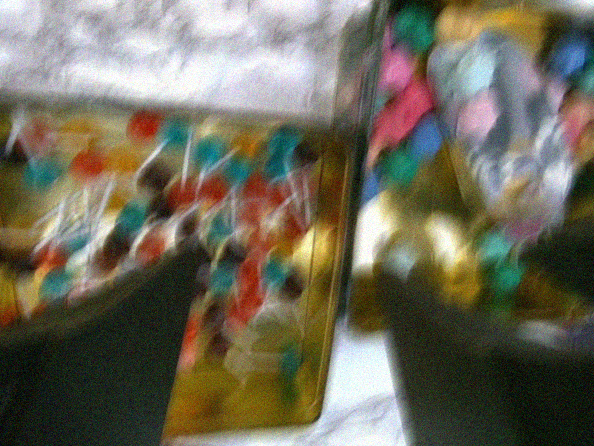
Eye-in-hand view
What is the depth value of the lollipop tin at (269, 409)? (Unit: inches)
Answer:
9 inches
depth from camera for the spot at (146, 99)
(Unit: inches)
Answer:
7 inches
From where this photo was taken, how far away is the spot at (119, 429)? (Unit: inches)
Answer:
4 inches
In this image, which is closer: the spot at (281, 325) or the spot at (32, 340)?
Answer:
the spot at (32, 340)
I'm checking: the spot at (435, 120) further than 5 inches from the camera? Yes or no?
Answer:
yes
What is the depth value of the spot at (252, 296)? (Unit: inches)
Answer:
9 inches
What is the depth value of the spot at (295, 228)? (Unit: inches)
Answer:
8 inches
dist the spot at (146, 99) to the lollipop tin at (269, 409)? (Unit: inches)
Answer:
8 inches
